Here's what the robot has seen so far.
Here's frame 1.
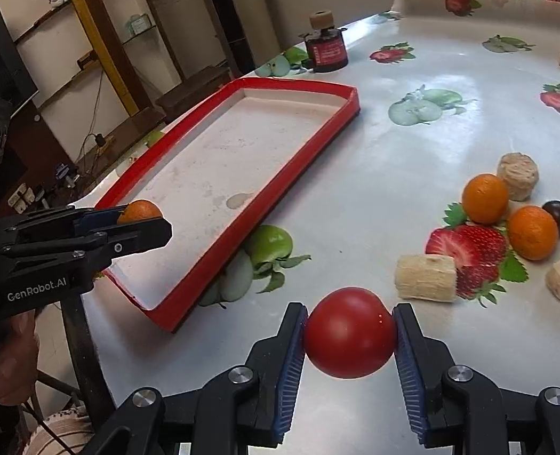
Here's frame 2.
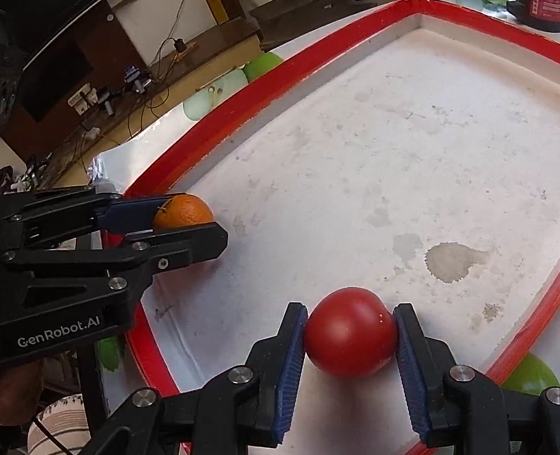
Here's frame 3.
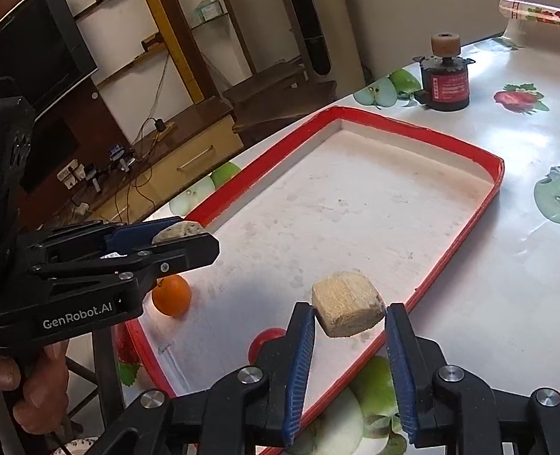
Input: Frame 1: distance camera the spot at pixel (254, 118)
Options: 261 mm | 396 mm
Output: 396 mm
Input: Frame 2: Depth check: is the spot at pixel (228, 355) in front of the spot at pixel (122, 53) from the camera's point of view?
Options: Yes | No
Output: Yes
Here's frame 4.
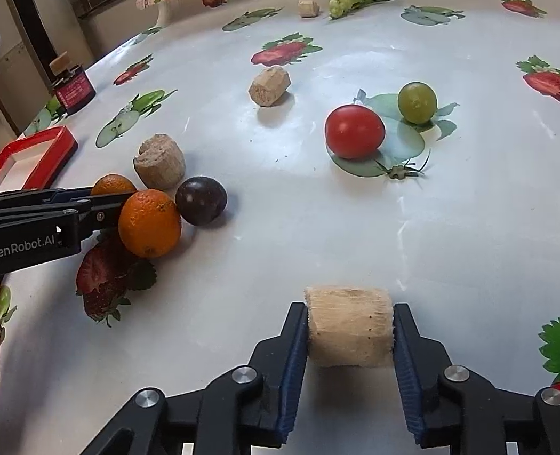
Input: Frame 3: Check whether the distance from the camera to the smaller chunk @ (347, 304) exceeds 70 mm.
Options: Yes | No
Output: Yes
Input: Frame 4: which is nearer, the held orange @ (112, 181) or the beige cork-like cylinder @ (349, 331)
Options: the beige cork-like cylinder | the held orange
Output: the beige cork-like cylinder
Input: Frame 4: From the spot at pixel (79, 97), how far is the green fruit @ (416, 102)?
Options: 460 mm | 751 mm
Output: 460 mm
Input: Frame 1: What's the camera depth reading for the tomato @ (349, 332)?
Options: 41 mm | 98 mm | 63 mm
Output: 98 mm
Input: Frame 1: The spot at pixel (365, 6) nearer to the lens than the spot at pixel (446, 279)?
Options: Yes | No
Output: No
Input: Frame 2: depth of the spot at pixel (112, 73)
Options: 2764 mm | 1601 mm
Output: 1601 mm
